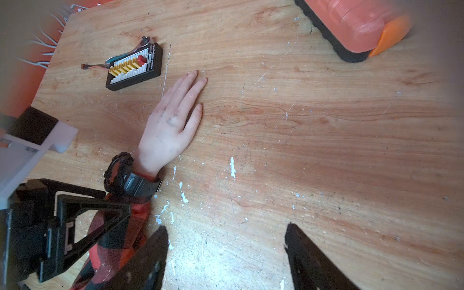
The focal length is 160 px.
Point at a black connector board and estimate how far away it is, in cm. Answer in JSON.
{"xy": [129, 76], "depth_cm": 35.4}
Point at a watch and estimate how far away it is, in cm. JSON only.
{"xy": [124, 183], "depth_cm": 22.6}
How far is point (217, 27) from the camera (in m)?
0.322
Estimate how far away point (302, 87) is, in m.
0.233
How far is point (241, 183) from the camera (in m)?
0.229
